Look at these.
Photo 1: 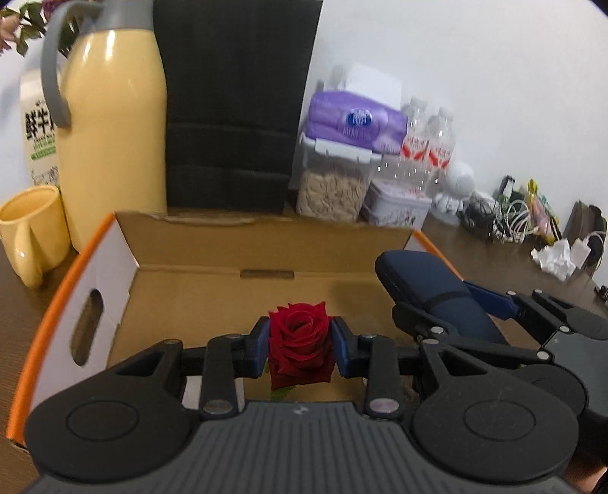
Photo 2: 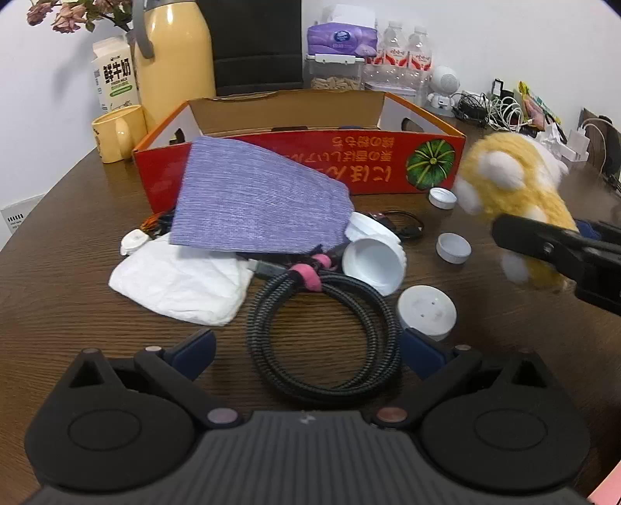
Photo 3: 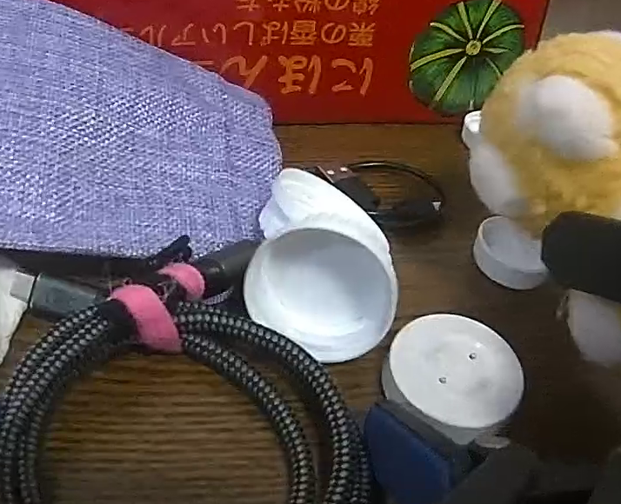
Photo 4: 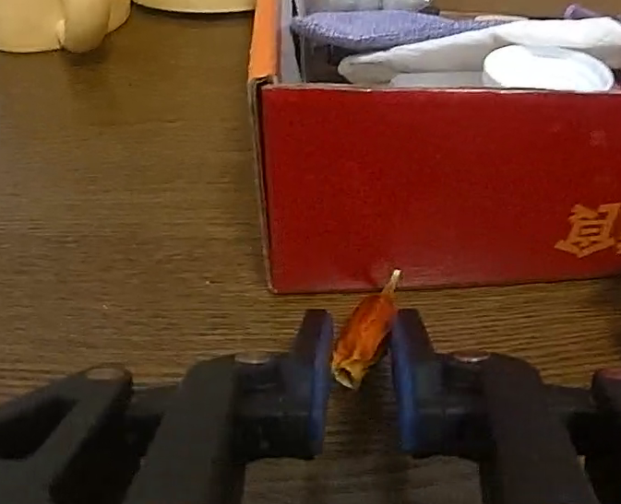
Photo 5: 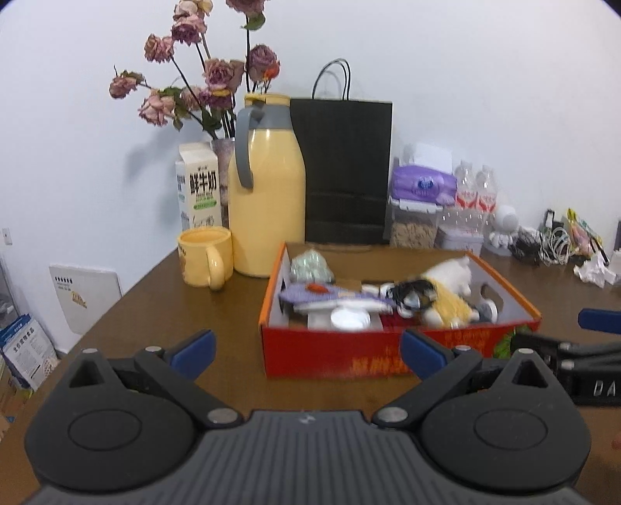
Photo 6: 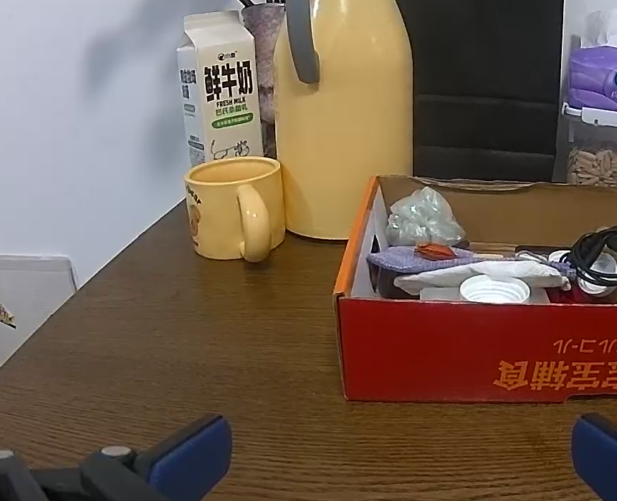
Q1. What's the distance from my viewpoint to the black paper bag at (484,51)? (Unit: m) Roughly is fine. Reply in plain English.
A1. About 0.56 m.

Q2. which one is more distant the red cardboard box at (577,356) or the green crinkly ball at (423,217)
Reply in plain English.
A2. The green crinkly ball sits farther back.

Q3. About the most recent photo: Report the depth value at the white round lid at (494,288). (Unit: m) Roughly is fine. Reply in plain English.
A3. It's 0.30 m away.

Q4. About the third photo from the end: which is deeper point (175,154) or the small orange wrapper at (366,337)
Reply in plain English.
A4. Point (175,154) is further.

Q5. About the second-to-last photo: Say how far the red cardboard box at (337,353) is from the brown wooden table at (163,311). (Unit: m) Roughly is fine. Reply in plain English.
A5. Roughly 0.28 m in a straight line.

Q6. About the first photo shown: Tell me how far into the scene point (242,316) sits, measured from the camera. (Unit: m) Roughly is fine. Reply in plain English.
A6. Somewhere near 0.25 m.

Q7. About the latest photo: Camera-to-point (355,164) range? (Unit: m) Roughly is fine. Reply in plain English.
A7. 0.50 m from the camera.

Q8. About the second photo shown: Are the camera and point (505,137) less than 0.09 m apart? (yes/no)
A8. No

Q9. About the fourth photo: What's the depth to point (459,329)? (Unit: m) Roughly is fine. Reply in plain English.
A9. It's roughly 0.20 m from the lens.

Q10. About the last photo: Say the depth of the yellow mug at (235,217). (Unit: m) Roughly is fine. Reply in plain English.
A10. About 0.49 m from the camera.

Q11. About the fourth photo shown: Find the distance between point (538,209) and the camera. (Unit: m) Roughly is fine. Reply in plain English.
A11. I'd estimate 0.19 m.

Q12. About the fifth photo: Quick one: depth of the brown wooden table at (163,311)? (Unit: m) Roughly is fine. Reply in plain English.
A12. About 0.39 m from the camera.

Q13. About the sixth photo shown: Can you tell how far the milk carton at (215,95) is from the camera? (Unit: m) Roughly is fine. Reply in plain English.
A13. The depth is 0.58 m.

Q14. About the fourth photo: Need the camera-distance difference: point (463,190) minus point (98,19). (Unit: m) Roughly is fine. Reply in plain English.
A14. Depth difference is -0.13 m.

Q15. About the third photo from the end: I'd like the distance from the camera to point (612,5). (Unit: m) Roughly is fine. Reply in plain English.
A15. 0.37 m or so.

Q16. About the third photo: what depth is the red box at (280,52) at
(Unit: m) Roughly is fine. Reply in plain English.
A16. It's roughly 0.25 m from the lens.

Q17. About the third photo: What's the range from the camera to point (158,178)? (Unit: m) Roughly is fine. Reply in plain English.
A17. Around 0.20 m.

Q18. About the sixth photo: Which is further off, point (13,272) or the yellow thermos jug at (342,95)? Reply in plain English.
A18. Point (13,272) is deeper.

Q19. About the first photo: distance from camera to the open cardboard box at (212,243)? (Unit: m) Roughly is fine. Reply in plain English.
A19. Approximately 0.27 m.

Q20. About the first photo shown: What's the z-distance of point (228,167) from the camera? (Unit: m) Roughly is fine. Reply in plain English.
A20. I'd estimate 0.38 m.

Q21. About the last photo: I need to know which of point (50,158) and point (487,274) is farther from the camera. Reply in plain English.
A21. Point (50,158), it's more distant.

